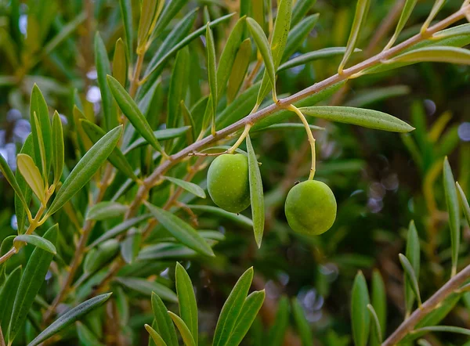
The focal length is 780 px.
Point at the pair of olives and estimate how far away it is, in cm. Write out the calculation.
Pixel: (297, 205)
Opposite edges: (207, 174), (334, 216)
Size in the image = sqrt((334 - 207)**2 + (216 - 174)**2) = 134 px
Physical size ~ 4.4 cm
Distance from the camera = focal length * physical size / size in the image = 780 * 4.4 / 134 = 25.6 cm
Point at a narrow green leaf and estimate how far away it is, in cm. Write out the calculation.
Pixel: (453, 211)
Opposite edges: (446, 156), (456, 272)
Size in the image = sqrt((456 - 446)**2 + (272 - 156)**2) = 116 px
Physical size ~ 4.9 cm
Distance from the camera = focal length * physical size / size in the image = 780 * 4.9 / 116 = 32.9 cm
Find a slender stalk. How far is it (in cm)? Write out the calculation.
Pixel: (286, 104)
Opposite edges: (126, 217), (469, 5)
Size in the image = sqrt((469 - 126)**2 + (217 - 5)**2) = 403 px
Physical size ~ 13.4 cm
Distance from the camera = focal length * physical size / size in the image = 780 * 13.4 / 403 = 25.9 cm
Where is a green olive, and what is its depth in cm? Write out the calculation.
Pixel: (229, 182)
Opposite edges: (226, 153), (233, 212)
Size in the image = sqrt((233 - 226)**2 + (212 - 153)**2) = 59 px
Physical size ~ 1.9 cm
Distance from the camera = focal length * physical size / size in the image = 780 * 1.9 / 59 = 25.1 cm
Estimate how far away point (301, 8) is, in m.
0.316
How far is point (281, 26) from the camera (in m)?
0.261
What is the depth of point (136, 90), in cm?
32.8
